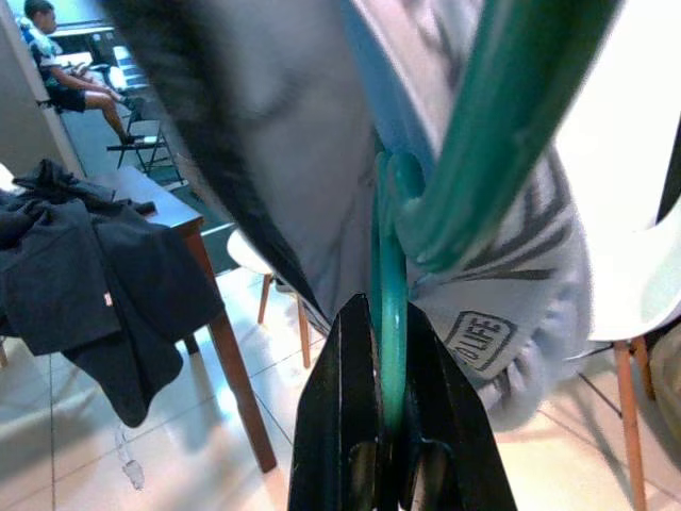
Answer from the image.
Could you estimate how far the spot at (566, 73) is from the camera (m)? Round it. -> Around 0.06 meters
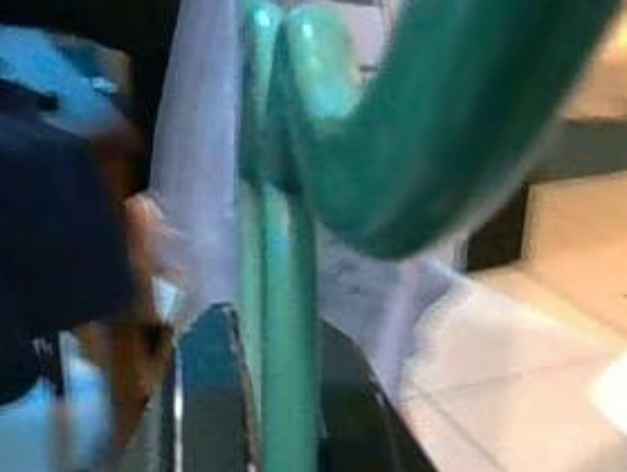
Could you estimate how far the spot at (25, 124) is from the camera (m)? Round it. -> Around 0.88 meters
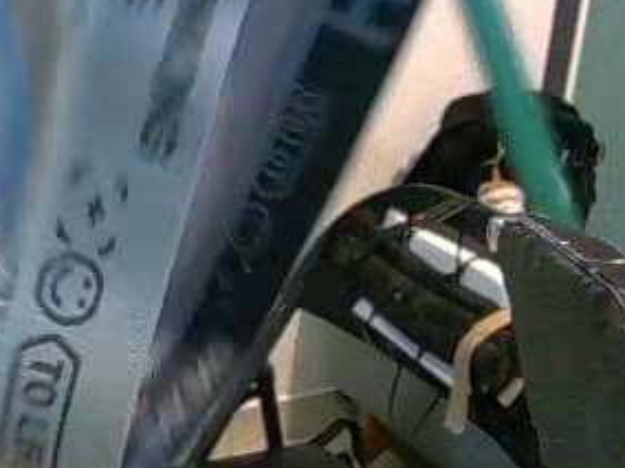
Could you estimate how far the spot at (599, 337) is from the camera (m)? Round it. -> Around 0.09 meters
